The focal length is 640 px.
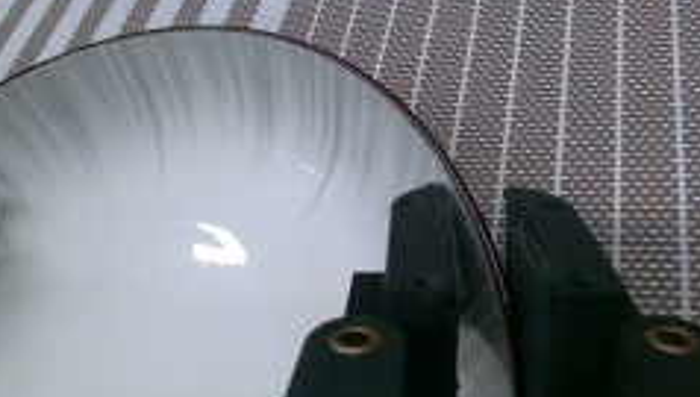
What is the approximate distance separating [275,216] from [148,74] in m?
0.05

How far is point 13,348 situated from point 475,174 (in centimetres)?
12.4

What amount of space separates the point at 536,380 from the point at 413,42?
12.0 centimetres

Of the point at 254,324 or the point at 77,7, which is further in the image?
the point at 77,7

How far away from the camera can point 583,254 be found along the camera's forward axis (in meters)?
0.08

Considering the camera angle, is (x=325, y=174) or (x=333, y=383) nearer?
(x=333, y=383)

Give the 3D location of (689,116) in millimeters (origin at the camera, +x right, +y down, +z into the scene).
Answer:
(75, -18, 134)

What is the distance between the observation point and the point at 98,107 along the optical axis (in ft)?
0.55

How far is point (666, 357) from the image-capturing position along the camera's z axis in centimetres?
6.3

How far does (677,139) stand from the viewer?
0.13m

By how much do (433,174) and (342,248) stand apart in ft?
0.12

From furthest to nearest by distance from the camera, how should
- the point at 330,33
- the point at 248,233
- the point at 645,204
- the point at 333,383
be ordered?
1. the point at 330,33
2. the point at 248,233
3. the point at 645,204
4. the point at 333,383

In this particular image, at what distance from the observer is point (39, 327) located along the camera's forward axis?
0.17 meters

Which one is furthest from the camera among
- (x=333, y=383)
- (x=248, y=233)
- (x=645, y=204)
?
(x=248, y=233)

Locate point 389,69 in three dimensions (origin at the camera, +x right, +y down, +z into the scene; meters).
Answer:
(0.011, -0.036, 0.176)

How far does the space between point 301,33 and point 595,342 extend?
5.85 inches

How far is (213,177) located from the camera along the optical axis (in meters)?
0.16

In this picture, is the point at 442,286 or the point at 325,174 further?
the point at 325,174

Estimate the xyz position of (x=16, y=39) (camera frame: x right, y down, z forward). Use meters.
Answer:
(-0.127, -0.061, 0.259)

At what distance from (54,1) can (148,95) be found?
13.2cm

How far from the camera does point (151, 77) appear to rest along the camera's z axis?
0.526 feet

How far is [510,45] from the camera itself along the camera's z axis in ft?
0.54

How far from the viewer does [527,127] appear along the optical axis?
0.15 m
